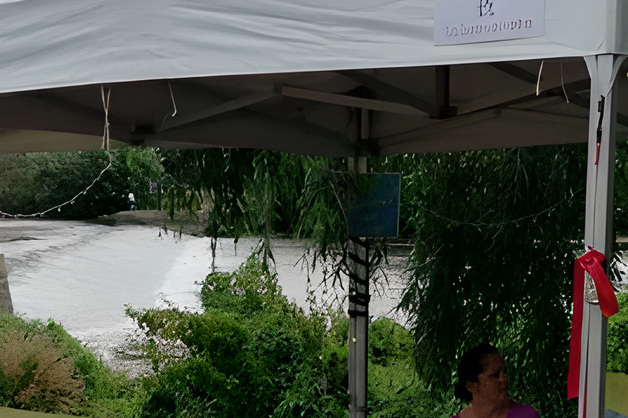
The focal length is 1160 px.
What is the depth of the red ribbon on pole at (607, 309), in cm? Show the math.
Opposite edges: (584, 253), (576, 397)
Real span ≈ 32.2 cm
Span in pixels = √((584 − 576)² + (397 − 253)²) = 144 px
Depth = focal length × real span ÷ span in pixels = 1160 × 32.2 ÷ 144 = 259.4 cm
